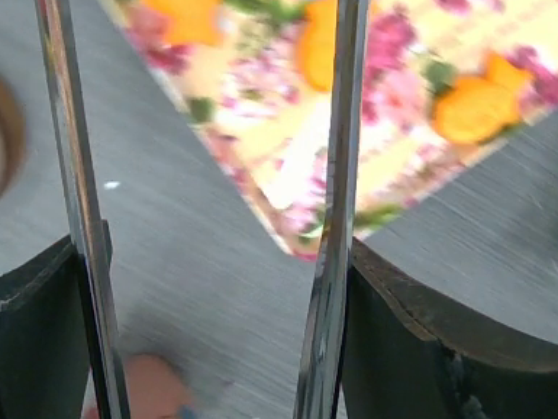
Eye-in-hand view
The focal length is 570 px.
### So how far away from us is the spot at pixel (147, 223) in this picture?
0.333 meters

### Does the spot at pixel (506, 213) lie beyond 0.2 meters of the camera? Reply YES or NO.
YES

### please estimate depth for the spot at pixel (26, 216)
0.319 meters

